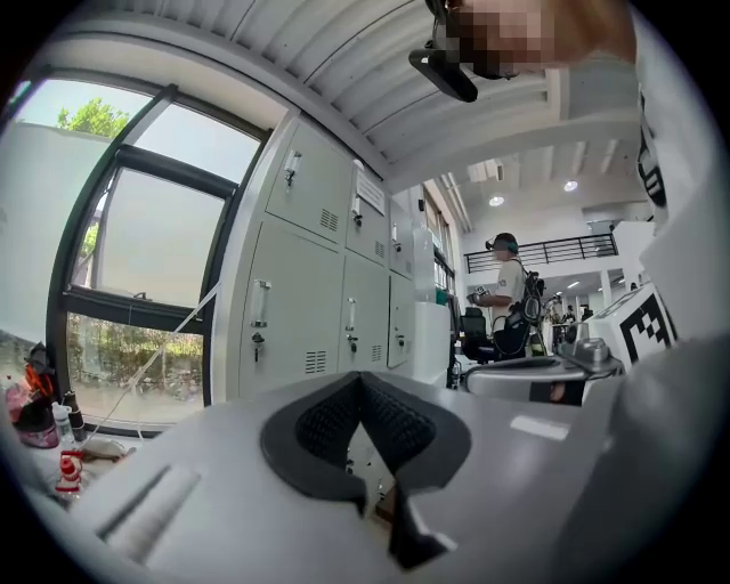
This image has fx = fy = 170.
**Question:** how far away is the lockers at (307, 285) from the camera in this shot
Options: 2.8 feet | 1.5 feet
**Answer:** 1.5 feet

**Question:** Check whether the point at (486, 348) lies at a greater depth than the point at (511, 222).
Options: Yes | No
**Answer:** No

**Question:** Compute the depth of the point at (268, 368) in camera coordinates.
Options: 1.2 feet | 3.0 feet | 1.9 feet
**Answer:** 1.2 feet

**Question:** Distance of the point at (438, 372) from the lens?
Options: 3.5 feet | 2.1 feet
**Answer:** 3.5 feet

**Question:** Check which of the point at (456, 201) and the point at (295, 236) is farther from the camera.
Options: the point at (456, 201) | the point at (295, 236)
**Answer:** the point at (456, 201)

